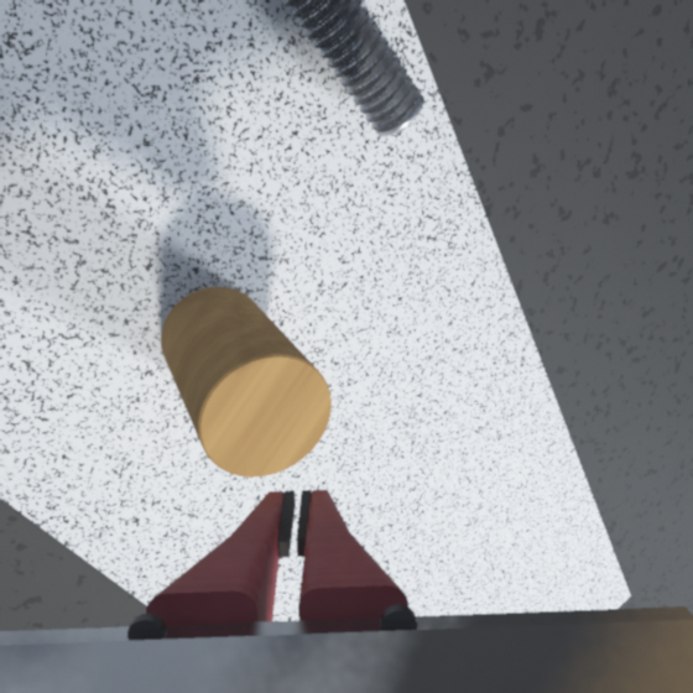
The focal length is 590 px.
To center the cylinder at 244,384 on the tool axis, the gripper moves sixteen millimetres left and sixteen millimetres up.
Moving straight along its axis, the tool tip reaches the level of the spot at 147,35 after seventy-three millimetres.
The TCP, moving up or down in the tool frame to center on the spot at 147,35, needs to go one hundred ten millimetres up.
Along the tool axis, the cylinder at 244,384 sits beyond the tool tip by thirty-one millimetres.
